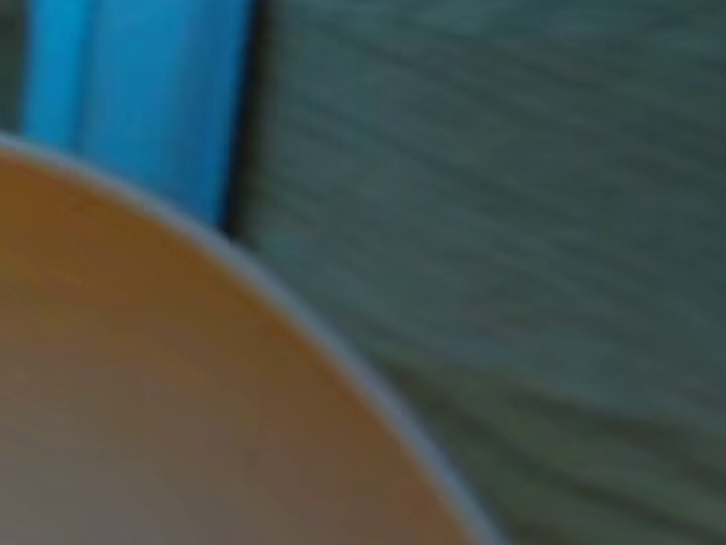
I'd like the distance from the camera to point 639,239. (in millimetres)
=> 225 mm
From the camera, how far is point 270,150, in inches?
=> 9.9 in
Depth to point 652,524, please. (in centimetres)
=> 22.2 cm
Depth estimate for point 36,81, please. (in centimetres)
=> 26.3 cm
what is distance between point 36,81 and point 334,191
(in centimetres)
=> 5.6 cm
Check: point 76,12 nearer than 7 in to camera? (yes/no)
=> no
